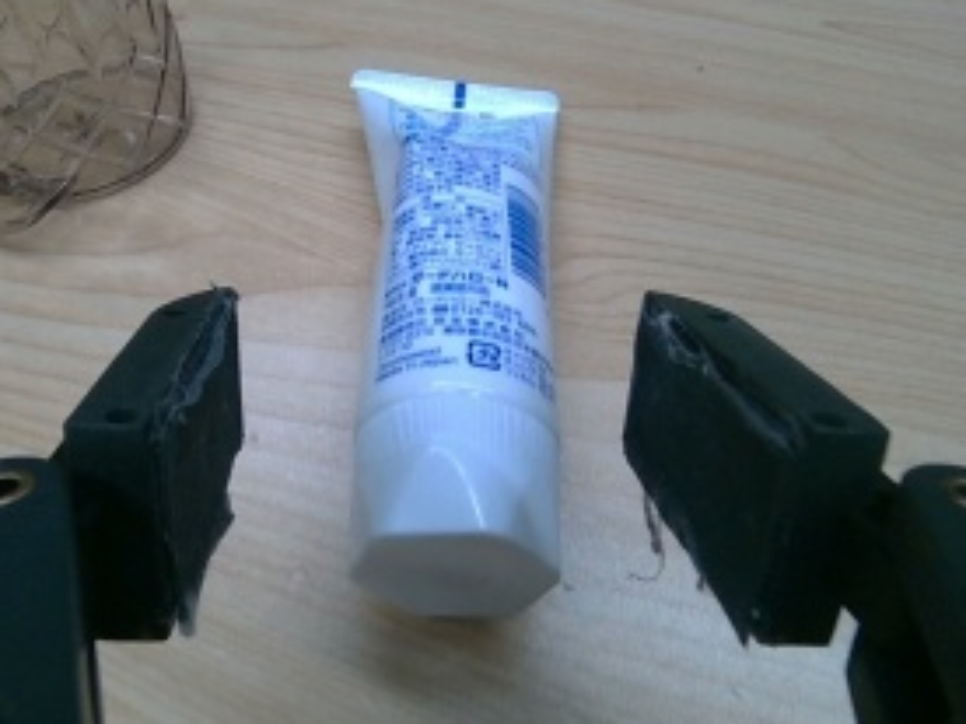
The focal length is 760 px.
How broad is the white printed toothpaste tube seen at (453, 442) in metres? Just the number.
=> 0.034
